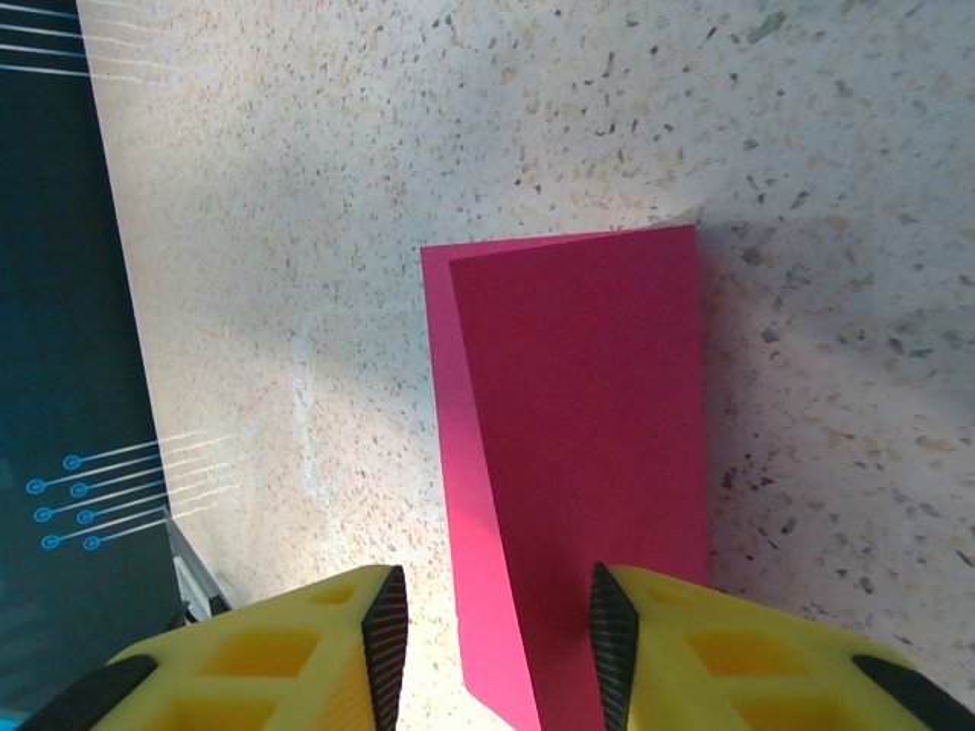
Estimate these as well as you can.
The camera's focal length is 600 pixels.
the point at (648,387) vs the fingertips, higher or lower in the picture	higher
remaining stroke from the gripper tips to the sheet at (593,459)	2 centimeters
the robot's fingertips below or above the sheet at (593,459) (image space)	below
